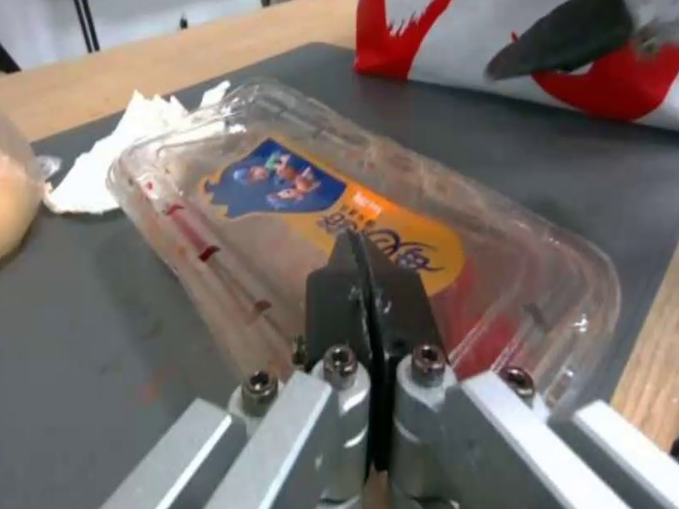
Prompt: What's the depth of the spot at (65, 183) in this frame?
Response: ~0.24 metres

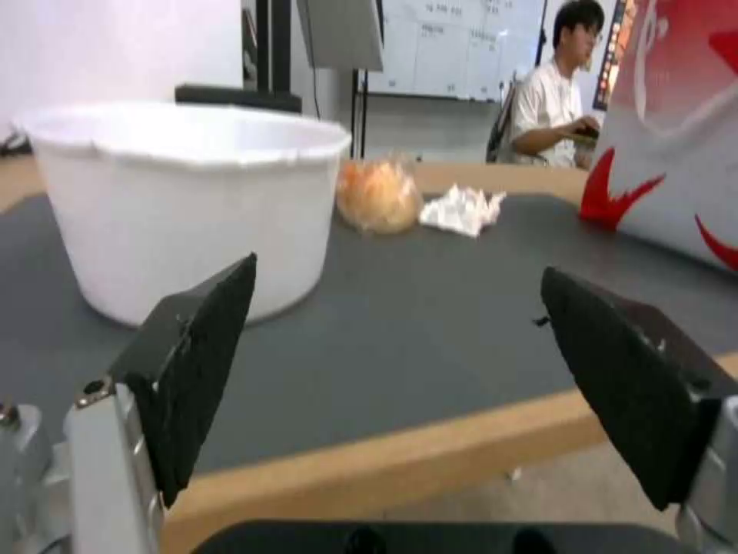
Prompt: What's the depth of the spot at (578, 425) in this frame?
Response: ~0.22 metres

